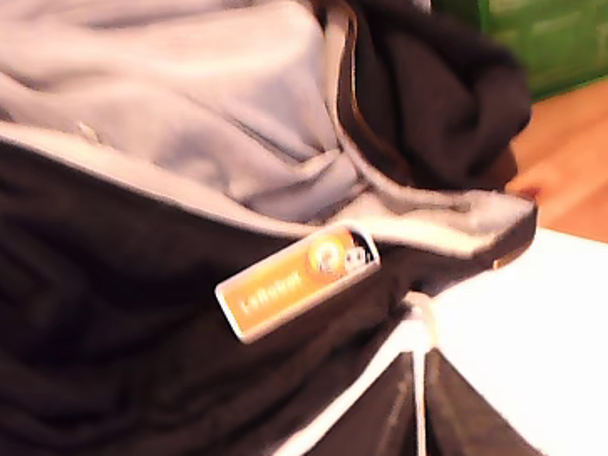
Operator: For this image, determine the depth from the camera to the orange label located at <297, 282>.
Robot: About 0.465 m
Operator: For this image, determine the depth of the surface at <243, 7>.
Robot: About 0.514 m
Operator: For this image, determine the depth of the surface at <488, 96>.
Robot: About 0.488 m
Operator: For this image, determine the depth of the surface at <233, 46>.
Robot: About 0.475 m
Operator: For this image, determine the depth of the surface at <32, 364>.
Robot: About 0.387 m
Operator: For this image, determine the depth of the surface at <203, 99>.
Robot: About 0.445 m
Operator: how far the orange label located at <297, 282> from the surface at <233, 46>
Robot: About 0.151 m
